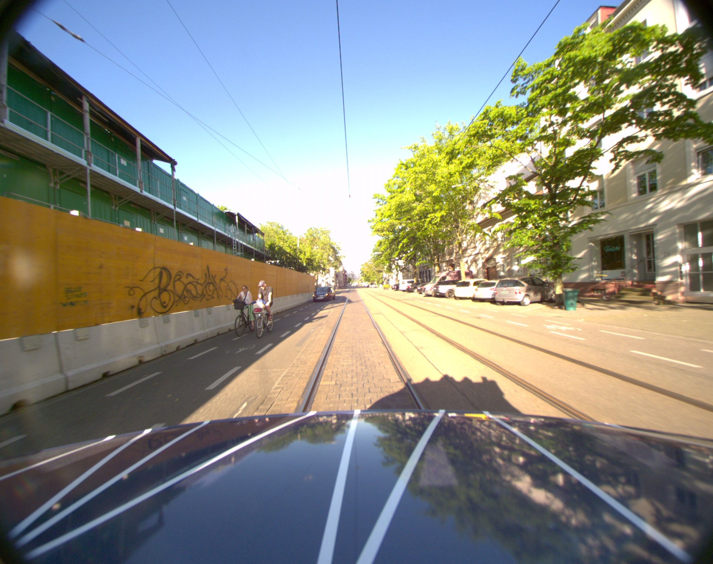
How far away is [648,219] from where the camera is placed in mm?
11991

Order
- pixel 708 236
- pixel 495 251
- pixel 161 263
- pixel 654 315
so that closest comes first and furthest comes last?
pixel 161 263 → pixel 654 315 → pixel 708 236 → pixel 495 251

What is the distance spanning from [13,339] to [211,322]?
5.03 meters

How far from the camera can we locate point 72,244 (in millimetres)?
4391

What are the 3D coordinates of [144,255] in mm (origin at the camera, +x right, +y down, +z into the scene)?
(-5042, -682, 5925)

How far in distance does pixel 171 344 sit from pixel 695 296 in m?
19.7

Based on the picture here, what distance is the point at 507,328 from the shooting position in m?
8.62

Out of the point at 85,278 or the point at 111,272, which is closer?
the point at 85,278

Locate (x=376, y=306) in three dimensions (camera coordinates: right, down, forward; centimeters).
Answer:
(132, 156, 1781)

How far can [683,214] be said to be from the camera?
35.1 ft

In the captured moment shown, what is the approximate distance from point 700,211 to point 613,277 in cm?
478

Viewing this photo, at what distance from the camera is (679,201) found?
10793mm

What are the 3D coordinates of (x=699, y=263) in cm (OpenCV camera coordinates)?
(1430, -91, 1046)

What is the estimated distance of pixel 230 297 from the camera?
33.2ft

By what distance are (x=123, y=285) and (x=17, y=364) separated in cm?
208

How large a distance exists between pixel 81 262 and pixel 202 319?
3922 millimetres

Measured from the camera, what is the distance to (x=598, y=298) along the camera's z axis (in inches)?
574

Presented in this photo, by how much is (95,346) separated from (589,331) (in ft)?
41.2

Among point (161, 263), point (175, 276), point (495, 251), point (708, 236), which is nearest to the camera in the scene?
point (161, 263)

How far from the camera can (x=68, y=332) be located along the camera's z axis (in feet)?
14.2

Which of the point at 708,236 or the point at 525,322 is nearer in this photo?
the point at 525,322

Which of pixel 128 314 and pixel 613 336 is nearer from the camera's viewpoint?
pixel 128 314

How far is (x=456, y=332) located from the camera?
7.98 meters
